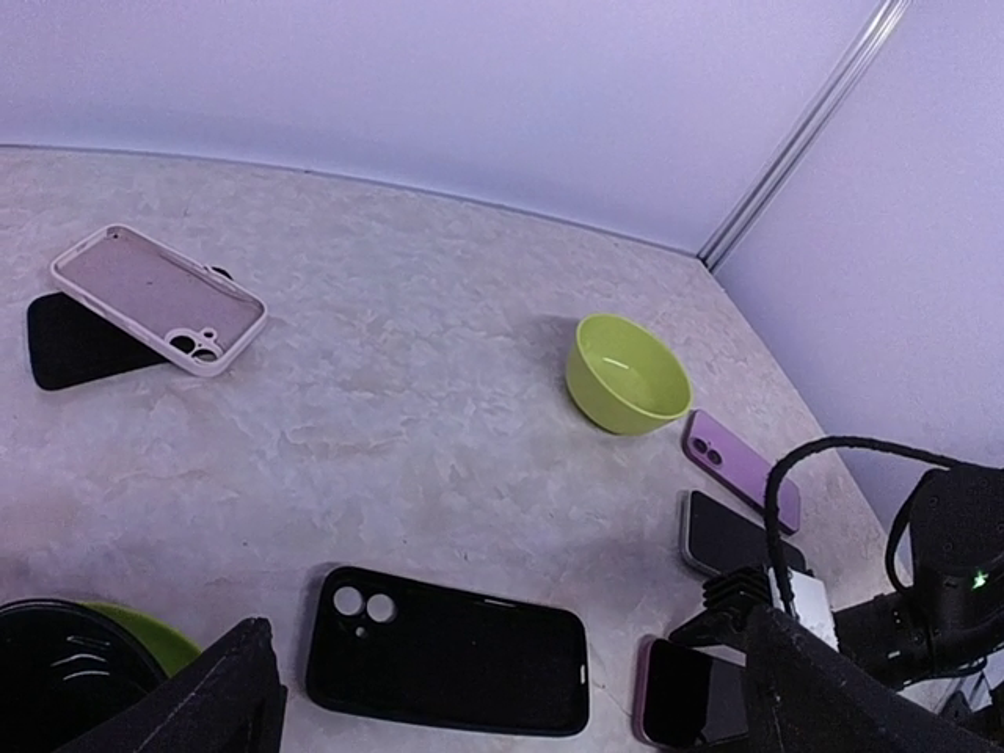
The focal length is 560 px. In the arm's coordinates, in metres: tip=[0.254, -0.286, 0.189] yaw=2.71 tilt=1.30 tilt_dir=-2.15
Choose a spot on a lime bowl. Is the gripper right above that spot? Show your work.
Lime bowl: pixel (632, 360)
Going straight down, the gripper lands at: (335, 749)
Error right in the image ≈ 0.202 m
Error up in the image ≈ 0.326 m
Image right, in the arm's axes = (cos(yaw), sin(yaw)) = (cos(2.71), sin(2.71)) = (-0.908, 0.418)
Image up, in the arm's axes = (-sin(yaw), cos(yaw)) = (-0.418, -0.908)
Move = error right × image right + error up × image up = 0.202 × (-0.908, 0.418) + 0.326 × (-0.418, -0.908) = (-0.320, -0.212) m
Target = tip + move = (0.254, -0.286) + (-0.320, -0.212) = (-0.066, -0.498) m
Distance to move = √((-0.320)² + (-0.212)²) = 0.384 m
Lined up (within 0.02 m)? 0.384 ≥ 0.02, so no
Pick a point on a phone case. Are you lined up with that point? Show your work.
Phone case: pixel (182, 309)
Going straight down, the gripper lands at: (335, 749)
Error right in the image ≈ -0.148 m
Error up in the image ≈ 0.227 m
Image right, in the arm's axes = (cos(yaw), sin(yaw)) = (cos(2.71), sin(2.71)) = (-0.908, 0.418)
Image up, in the arm's axes = (-sin(yaw), cos(yaw)) = (-0.418, -0.908)
Move = error right × image right + error up × image up = -0.148 × (-0.908, 0.418) + 0.227 × (-0.418, -0.908) = (0.039, -0.268) m
Target = tip + move = (0.254, -0.286) + (0.039, -0.268) = (0.293, -0.554) m
Distance to move = √(0.039² + (-0.268)²) = 0.271 m
Lined up (within 0.02 m)? 0.271 ≥ 0.02, so no
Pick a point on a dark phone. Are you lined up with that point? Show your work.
Dark phone: pixel (719, 542)
Going straight down, the gripper lands at: (335, 749)
Error right in the image ≈ 0.271 m
Error up in the image ≈ 0.167 m
Image right, in the arm's axes = (cos(yaw), sin(yaw)) = (cos(2.71), sin(2.71)) = (-0.908, 0.418)
Image up, in the arm's axes = (-sin(yaw), cos(yaw)) = (-0.418, -0.908)
Move = error right × image right + error up × image up = 0.271 × (-0.908, 0.418) + 0.167 × (-0.418, -0.908) = (-0.316, -0.038) m
Target = tip + move = (0.254, -0.286) + (-0.316, -0.038) = (-0.062, -0.324) m
Distance to move = √((-0.316)² + (-0.038)²) = 0.318 m
Lined up (within 0.02 m)? 0.318 ≥ 0.02, so no
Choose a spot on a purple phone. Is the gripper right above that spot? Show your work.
Purple phone: pixel (712, 446)
Going straight down, the gripper lands at: (335, 749)
Error right in the image ≈ 0.299 m
Error up in the image ≈ 0.273 m
Image right, in the arm's axes = (cos(yaw), sin(yaw)) = (cos(2.71), sin(2.71)) = (-0.908, 0.418)
Image up, in the arm's axes = (-sin(yaw), cos(yaw)) = (-0.418, -0.908)
Move = error right × image right + error up × image up = 0.299 × (-0.908, 0.418) + 0.273 × (-0.418, -0.908) = (-0.386, -0.123) m
Target = tip + move = (0.254, -0.286) + (-0.386, -0.123) = (-0.132, -0.409) m
Distance to move = √((-0.386)² + (-0.123)²) = 0.405 m
Lined up (within 0.02 m)? 0.405 ≥ 0.02, so no
